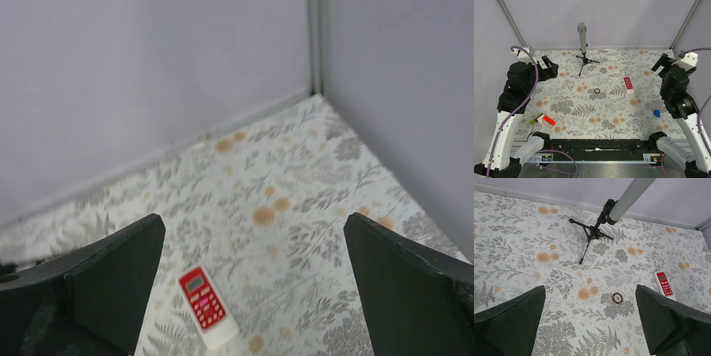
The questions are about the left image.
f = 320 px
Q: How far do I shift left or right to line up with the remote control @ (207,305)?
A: Left by 0.074m
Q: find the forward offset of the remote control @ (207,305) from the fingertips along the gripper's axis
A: 0.087m
